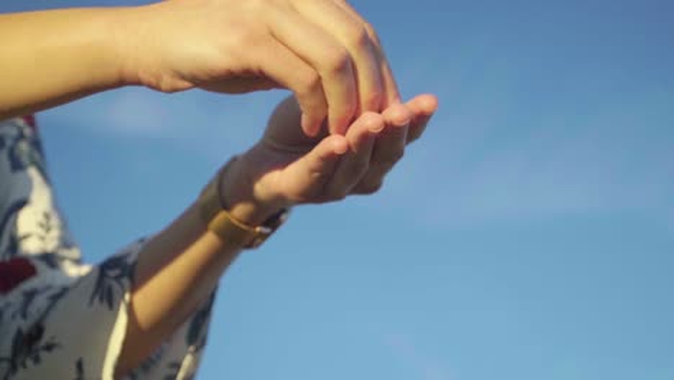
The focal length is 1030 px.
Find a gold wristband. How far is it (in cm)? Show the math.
Position in the image: (231, 222)
Edges: (200, 195), (265, 239)
Span in pixels = sqrt((265 - 200)^2 + (239 - 195)^2) = 78 px
True span: about 6.0 cm
Depth = focal length * true span / span in pixels = 1030 * 6.0 / 78 = 79.2 cm
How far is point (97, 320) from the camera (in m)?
0.76
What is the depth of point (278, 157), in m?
0.75
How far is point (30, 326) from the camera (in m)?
0.77
